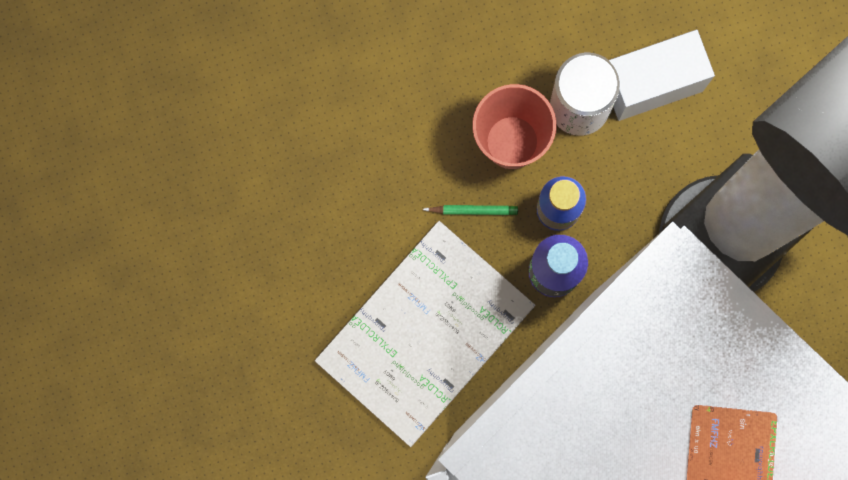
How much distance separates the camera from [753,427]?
915mm

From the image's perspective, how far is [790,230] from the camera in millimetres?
1170

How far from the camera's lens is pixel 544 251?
4.747 ft

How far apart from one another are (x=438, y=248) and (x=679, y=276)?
661mm

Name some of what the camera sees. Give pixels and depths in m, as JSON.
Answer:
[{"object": "can", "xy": [584, 93], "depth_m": 1.469}, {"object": "pen", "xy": [475, 210], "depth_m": 1.573}]

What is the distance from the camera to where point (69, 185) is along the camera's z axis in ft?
5.262

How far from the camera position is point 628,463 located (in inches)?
36.09

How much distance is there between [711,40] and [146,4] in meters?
0.634

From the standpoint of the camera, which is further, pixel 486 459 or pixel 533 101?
pixel 533 101

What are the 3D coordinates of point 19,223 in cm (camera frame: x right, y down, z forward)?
(-45.1, -1.8, 160.1)

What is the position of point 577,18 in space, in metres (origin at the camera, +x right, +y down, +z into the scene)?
(0.171, -0.247, 1.602)

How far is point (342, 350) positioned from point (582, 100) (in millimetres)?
375

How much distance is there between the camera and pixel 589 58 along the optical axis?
4.832 feet

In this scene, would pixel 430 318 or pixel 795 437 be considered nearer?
pixel 795 437

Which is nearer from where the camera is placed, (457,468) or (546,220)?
(457,468)

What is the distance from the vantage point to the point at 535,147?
1.584m

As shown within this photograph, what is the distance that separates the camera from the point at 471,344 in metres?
1.559

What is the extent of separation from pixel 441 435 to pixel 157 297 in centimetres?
34.8
